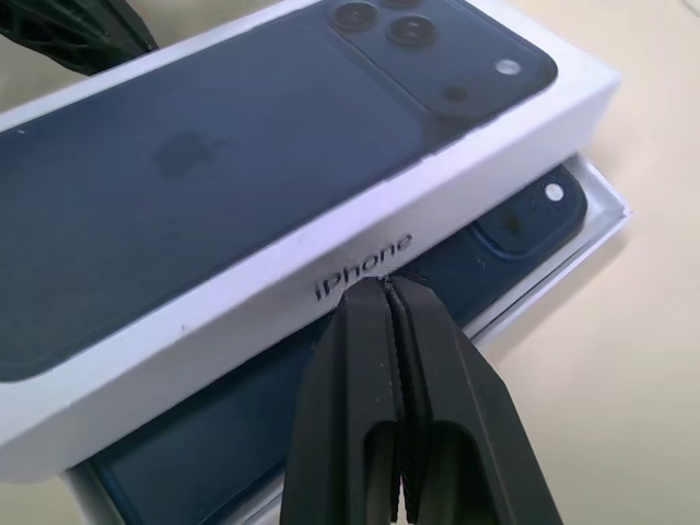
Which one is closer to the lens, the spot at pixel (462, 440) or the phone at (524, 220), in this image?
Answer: The spot at pixel (462, 440) is closest.
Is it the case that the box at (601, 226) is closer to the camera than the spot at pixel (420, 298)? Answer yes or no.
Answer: no
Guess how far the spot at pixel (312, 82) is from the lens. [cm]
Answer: It's about 12.0 cm away.
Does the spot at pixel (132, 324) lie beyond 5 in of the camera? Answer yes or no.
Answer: no
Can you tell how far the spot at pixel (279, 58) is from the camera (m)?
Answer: Roughly 0.126 m.
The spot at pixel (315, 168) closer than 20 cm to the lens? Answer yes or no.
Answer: yes
